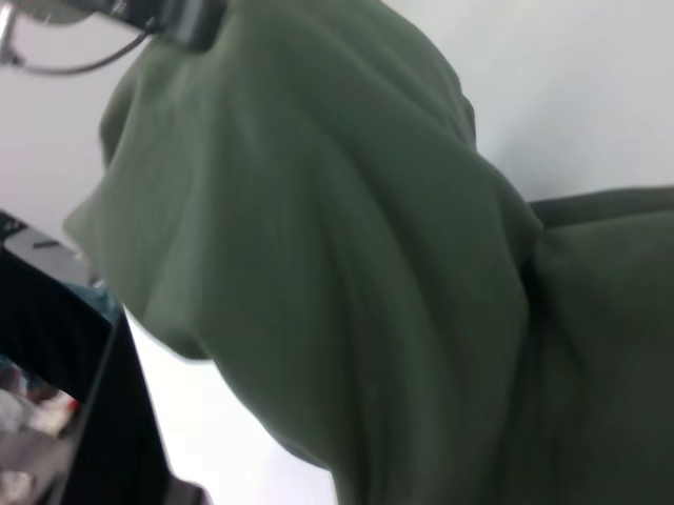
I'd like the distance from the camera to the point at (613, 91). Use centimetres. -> Somewhere near 35.7 cm.
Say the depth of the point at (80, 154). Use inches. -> I'd say 30.7 in.
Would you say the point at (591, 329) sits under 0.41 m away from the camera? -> yes
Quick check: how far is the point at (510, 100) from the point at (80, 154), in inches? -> approx 22.0 in
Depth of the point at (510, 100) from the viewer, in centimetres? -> 42.0 cm or so.
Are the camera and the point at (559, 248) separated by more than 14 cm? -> yes
